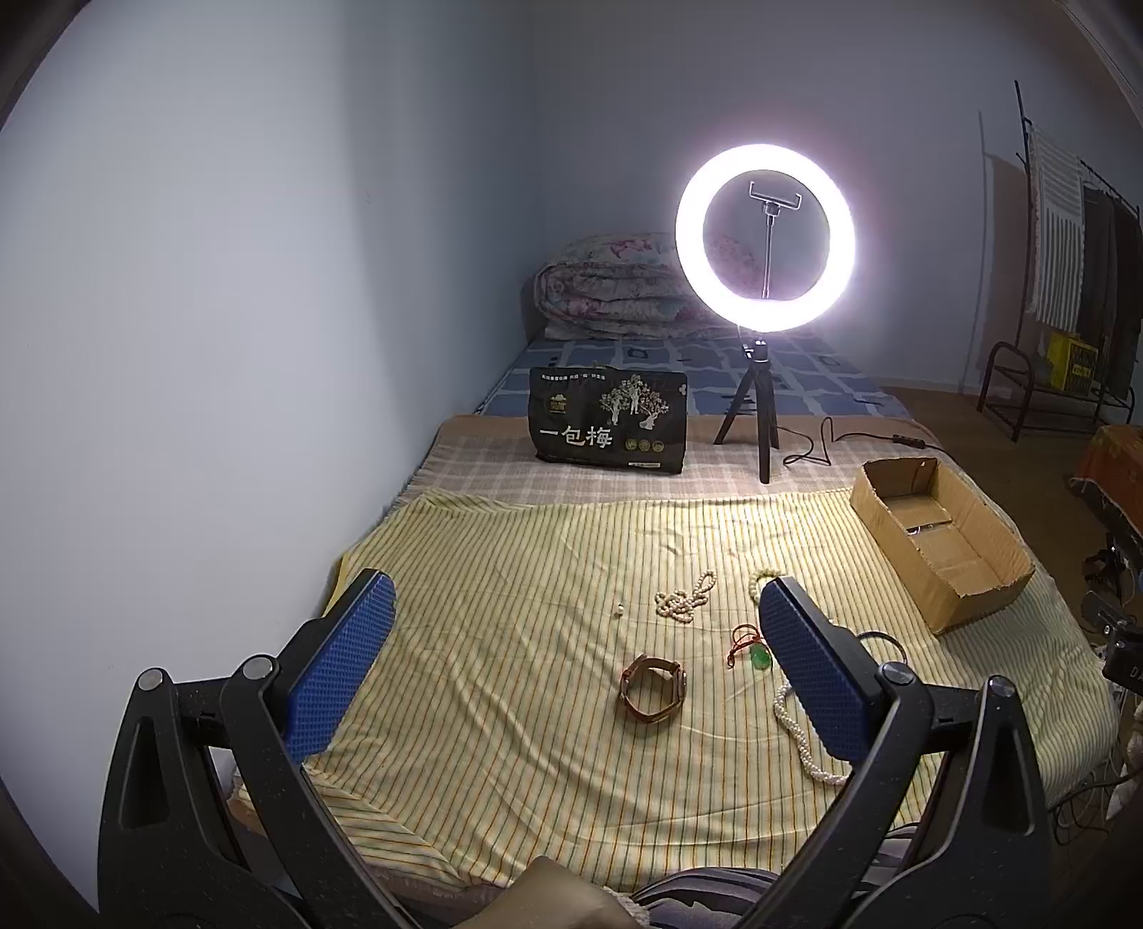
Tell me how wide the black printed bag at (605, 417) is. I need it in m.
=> My estimate is 0.144 meters.
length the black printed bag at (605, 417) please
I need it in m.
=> close to 0.236 meters
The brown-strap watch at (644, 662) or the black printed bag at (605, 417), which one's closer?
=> It's the brown-strap watch.
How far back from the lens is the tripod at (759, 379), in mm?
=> Maybe 596 millimeters.
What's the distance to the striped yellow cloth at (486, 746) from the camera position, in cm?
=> It's roughly 29.9 centimeters from the lens.
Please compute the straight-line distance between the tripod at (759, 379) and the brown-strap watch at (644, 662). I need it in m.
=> I'd say 0.433 meters.
